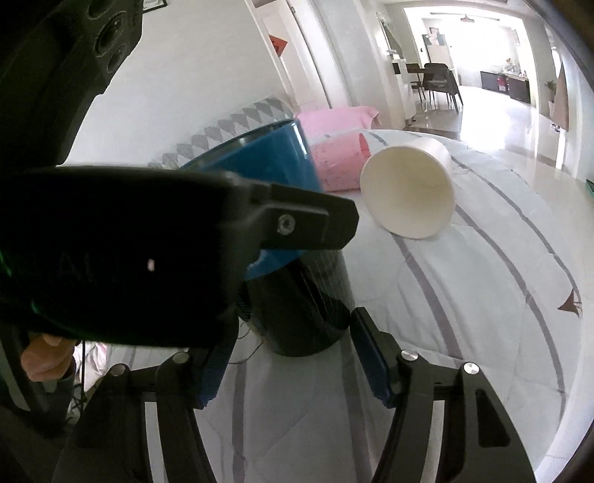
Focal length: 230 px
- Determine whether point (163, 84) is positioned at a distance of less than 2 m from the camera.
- Yep
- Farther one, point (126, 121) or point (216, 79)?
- Point (216, 79)
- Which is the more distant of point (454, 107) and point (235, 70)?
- Point (454, 107)
